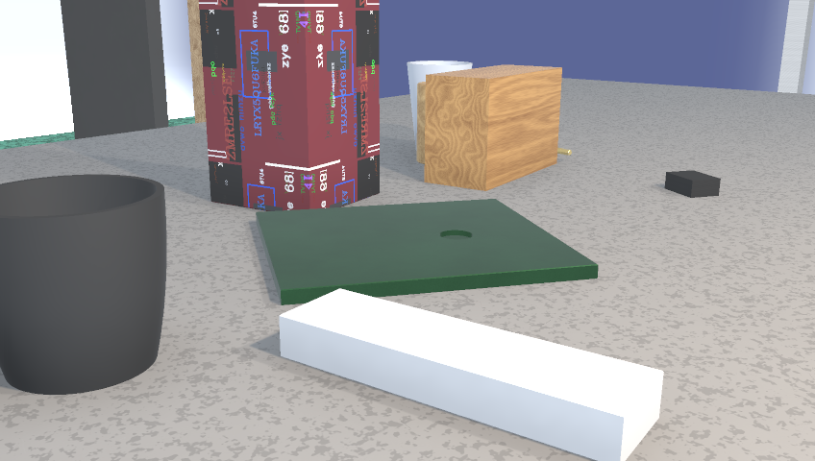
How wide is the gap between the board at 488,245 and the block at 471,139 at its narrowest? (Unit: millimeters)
62 millimeters.
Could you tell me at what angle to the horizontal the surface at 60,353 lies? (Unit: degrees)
80 deg.
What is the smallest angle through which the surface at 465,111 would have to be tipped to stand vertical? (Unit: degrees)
0 deg.
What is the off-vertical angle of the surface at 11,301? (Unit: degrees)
6 deg.
